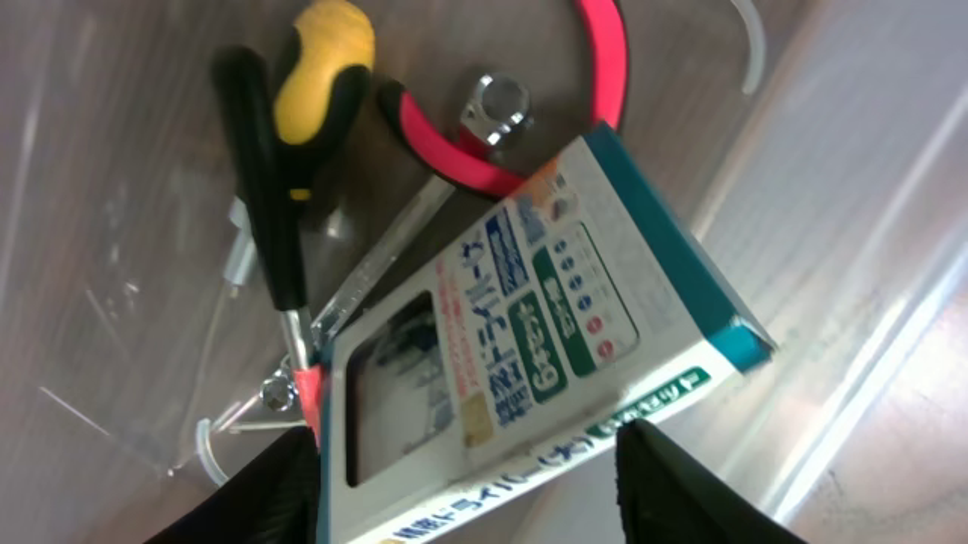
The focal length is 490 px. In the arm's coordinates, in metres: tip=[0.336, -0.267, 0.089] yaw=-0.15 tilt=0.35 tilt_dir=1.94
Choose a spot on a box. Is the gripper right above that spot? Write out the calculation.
Box: pixel (569, 325)
Where the gripper would land: (501, 395)
Gap right in the picture ≈ 0.015 m
Gap up in the picture ≈ 0.019 m
Picture right, in the arm's axes = (cos(yaw), sin(yaw)) = (cos(-0.15), sin(-0.15)) = (0.989, -0.149)
Picture up, in the arm's axes = (-sin(yaw), cos(yaw)) = (0.149, 0.989)
Move = gap right · picture right + gap up · picture up = 0.015 · (0.989, -0.149) + 0.019 · (0.149, 0.989) = (0.018, 0.017) m
Goal = tip + move = (0.336, -0.267) + (0.018, 0.017) = (0.354, -0.250) m
Distance to move = √(0.018² + 0.017²) = 0.025 m
Lined up (within 0.02 m)? 0.025 ≥ 0.02, so no
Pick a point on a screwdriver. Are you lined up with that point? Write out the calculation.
Screwdriver: pixel (283, 136)
Where the gripper would land: (501, 395)
Gap right in the picture ≈ -0.079 m
Gap up in the picture ≈ 0.067 m
Picture right, in the arm's axes = (cos(yaw), sin(yaw)) = (cos(-0.15), sin(-0.15)) = (0.989, -0.149)
Picture up, in the arm's axes = (-sin(yaw), cos(yaw)) = (0.149, 0.989)
Move = gap right · picture right + gap up · picture up = -0.079 · (0.989, -0.149) + 0.067 · (0.149, 0.989) = (-0.068, 0.078) m
Goal = tip + move = (0.336, -0.267) + (-0.068, 0.078) = (0.268, -0.189) m
Distance to move = √((-0.068)² + 0.078²) = 0.103 m
Lined up (within 0.02 m)? 0.103 ≥ 0.02, so no
